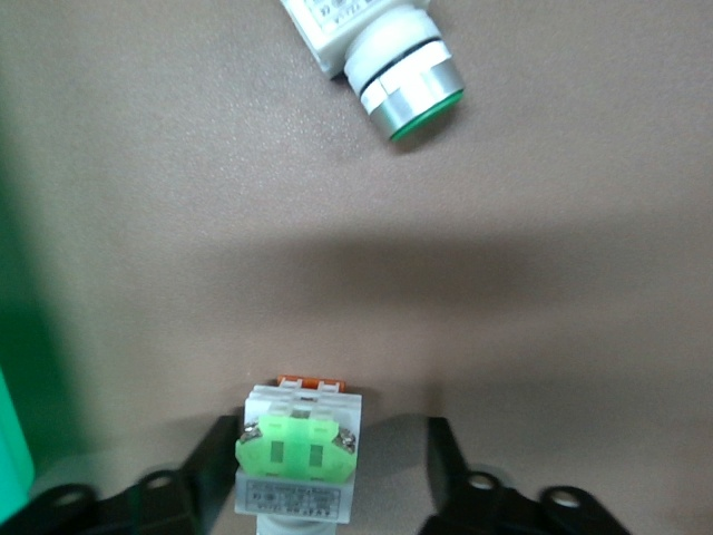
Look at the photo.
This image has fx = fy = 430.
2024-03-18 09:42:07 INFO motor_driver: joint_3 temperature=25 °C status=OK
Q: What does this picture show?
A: Two small white electrical parts with green details rest on a plain brownish-grey surface, with a robot gripper's fingers reaching in from the bottom edge.
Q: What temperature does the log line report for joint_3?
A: The log reports 25 °C for joint_3.
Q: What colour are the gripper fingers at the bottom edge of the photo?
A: Black
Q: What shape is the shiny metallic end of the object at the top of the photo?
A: It is cylindrical, with a round rim.
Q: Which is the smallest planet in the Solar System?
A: Mercury
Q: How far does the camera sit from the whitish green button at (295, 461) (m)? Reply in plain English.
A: I'd say 0.131 m.
